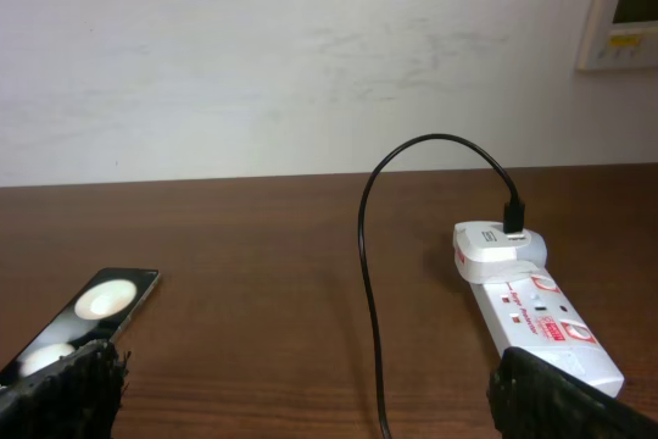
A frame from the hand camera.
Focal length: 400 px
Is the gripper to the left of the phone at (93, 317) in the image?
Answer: no
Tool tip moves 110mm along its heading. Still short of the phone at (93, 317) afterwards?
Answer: yes
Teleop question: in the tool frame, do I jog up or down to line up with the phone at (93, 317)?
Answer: down
